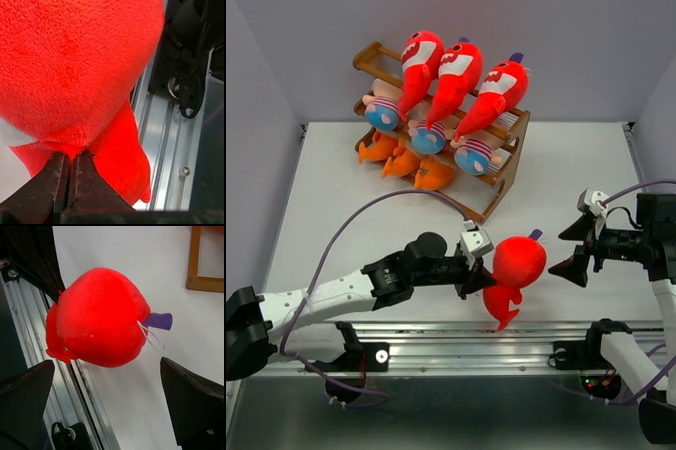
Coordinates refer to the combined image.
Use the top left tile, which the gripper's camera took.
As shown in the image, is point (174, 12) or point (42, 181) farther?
point (174, 12)

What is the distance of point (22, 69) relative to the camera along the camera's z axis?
0.103 meters

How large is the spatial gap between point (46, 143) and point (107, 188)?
41 mm

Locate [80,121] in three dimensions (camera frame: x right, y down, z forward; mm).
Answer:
(-12, 4, 121)

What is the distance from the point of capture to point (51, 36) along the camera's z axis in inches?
4.03

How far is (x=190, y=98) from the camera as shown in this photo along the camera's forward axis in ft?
1.296

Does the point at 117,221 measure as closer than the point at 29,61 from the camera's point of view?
Yes

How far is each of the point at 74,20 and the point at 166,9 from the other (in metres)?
0.365

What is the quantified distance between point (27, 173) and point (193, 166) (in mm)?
192

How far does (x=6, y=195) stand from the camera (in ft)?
0.949

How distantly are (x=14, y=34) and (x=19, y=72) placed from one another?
13 millimetres

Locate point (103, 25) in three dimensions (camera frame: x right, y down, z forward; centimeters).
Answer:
(-0.3, -3.0, 10.9)

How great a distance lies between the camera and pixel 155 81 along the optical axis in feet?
1.272

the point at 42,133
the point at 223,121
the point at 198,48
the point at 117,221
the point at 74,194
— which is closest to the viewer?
the point at 117,221

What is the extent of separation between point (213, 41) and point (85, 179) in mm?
314

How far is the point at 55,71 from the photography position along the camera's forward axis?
0.107 meters

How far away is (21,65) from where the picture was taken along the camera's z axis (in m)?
0.103

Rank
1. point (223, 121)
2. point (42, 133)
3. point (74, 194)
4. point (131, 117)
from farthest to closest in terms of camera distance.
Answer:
point (223, 121)
point (131, 117)
point (42, 133)
point (74, 194)

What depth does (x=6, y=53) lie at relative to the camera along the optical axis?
0.329ft

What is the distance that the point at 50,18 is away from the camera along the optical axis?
10.0 cm

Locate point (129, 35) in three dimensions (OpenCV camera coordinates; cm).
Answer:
(0.6, -2.8, 11.7)

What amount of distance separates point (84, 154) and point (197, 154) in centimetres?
28.1

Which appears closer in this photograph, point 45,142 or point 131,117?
point 45,142
